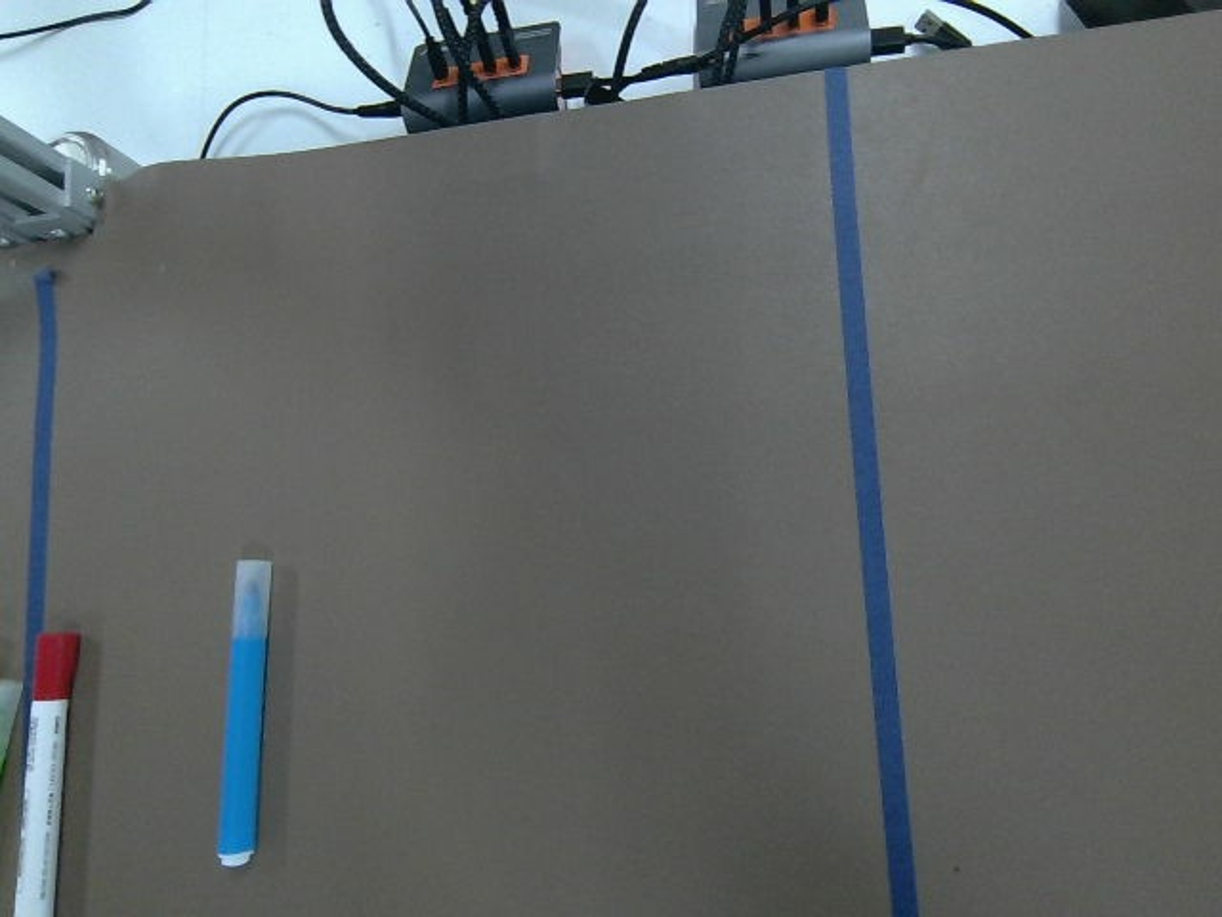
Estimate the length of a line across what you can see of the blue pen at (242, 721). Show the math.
Real span ≈ 13.4 cm
Edges: (235, 866), (252, 559)
Span in pixels = √((252 − 235)² + (866 − 559)²) = 307 px
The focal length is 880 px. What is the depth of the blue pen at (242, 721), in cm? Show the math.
Depth = focal length × real span / span in pixels = 880 × 13.4 / 307 = 38.4 cm
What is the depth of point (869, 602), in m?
0.36
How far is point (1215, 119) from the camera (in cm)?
36.8
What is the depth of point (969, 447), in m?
0.37
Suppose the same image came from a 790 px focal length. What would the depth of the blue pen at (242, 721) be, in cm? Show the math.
Depth = focal length × real span / span in pixels = 790 × 13.4 / 307 = 34.5 cm
